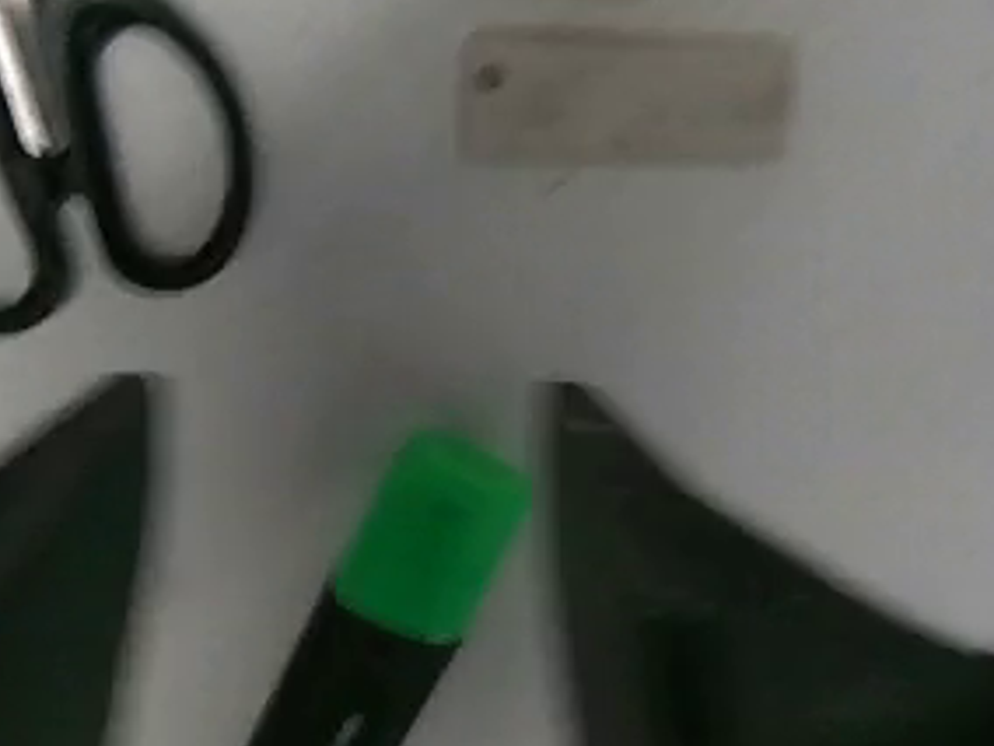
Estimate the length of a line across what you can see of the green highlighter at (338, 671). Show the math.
Physical size ≈ 2.5 cm
Edge pixels: (296, 649), (416, 713)
Size in pixels = √((416 - 296)² + (713 - 649)²) = 136 px
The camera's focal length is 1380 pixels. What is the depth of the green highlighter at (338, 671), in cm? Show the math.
Depth = focal length · physical size / size in pixels = 1380 · 2.5 / 136 = 25.4 cm
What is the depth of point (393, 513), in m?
0.241
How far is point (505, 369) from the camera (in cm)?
24.9
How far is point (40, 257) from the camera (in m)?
0.230
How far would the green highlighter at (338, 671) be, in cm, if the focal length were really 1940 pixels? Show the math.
Depth = focal length · physical size / size in pixels = 1940 · 2.5 / 136 = 35.7 cm
